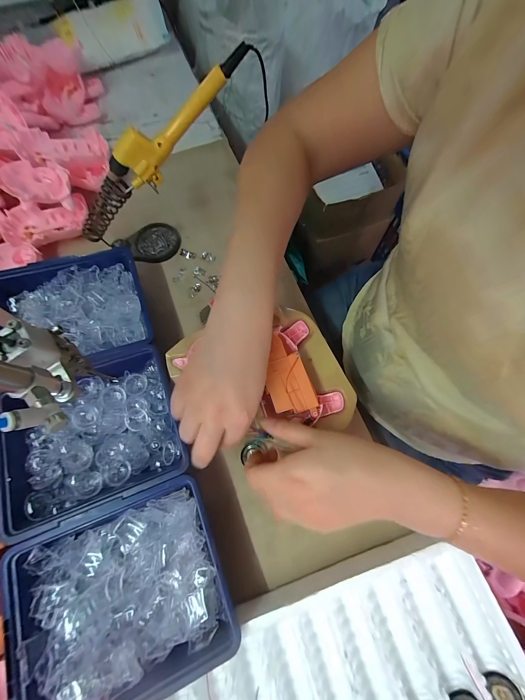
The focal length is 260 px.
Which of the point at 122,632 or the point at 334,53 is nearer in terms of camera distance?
the point at 122,632

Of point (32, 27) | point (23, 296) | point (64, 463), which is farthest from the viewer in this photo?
point (32, 27)

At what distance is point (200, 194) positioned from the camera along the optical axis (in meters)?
0.42

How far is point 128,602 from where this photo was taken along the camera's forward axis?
9.09 inches

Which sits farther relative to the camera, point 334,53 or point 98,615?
point 334,53

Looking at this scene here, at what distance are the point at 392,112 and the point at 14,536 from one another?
47.7 centimetres

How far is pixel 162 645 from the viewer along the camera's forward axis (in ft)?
0.71

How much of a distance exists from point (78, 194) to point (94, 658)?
540mm

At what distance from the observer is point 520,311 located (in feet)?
0.57

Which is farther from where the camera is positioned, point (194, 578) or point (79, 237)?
point (79, 237)

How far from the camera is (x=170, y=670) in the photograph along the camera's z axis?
0.685 ft

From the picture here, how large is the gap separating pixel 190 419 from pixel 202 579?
0.484 ft

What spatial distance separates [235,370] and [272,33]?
2.258 feet

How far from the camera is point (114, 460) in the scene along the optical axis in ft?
0.92

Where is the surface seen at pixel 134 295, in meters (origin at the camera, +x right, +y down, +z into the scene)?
(-0.161, -0.069, 0.332)

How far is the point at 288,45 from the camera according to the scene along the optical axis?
551mm

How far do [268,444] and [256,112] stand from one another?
29.19 inches

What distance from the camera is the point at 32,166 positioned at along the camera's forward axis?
1.187 feet

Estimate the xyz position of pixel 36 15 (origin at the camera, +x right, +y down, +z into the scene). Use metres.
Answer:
(-0.368, -0.544, 0.429)

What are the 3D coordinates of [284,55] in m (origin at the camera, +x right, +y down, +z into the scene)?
(0.046, -0.623, 0.558)

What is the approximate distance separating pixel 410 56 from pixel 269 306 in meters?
0.20

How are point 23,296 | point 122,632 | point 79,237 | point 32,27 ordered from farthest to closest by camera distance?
1. point 32,27
2. point 79,237
3. point 23,296
4. point 122,632

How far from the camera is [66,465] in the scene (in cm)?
26.6
